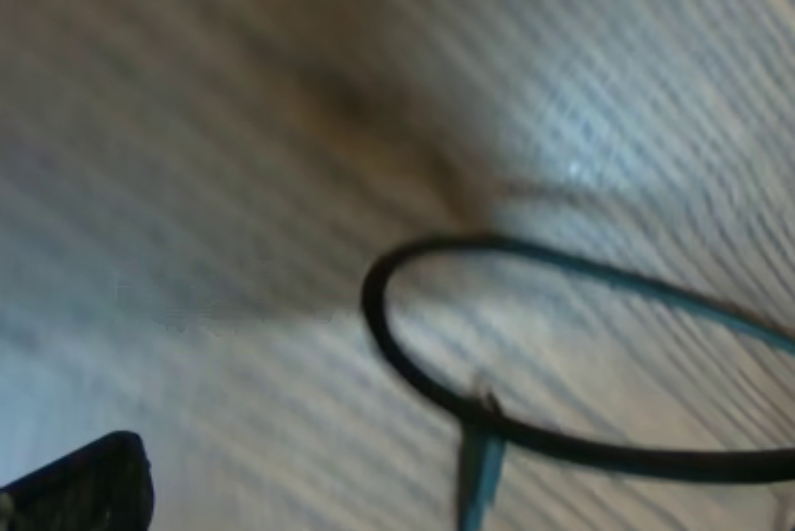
Query: What's the z-distance of the blue-tipped plug from the camera? Tell me briefly.
Result: The camera is 17.9 centimeters from the blue-tipped plug.
Query: Measure the sideways offset of the blue-tipped plug from the jaws. Tell me briefly.
Result: 0.3 centimeters to the left, more or less.
